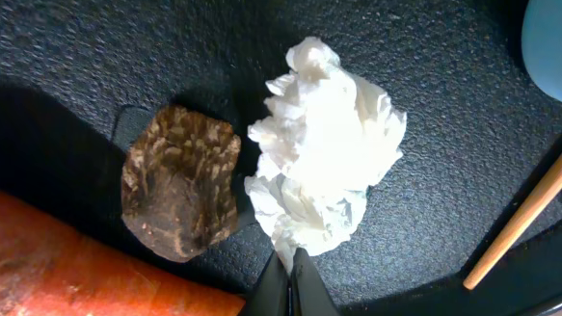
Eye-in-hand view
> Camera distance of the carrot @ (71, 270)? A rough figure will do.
9 cm.
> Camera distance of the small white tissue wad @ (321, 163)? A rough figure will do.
8 cm.
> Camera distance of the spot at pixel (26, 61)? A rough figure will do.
8 cm.
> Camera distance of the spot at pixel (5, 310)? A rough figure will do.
8 cm.
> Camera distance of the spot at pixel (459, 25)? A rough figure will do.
9 cm.
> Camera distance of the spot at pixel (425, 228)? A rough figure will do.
13 cm.
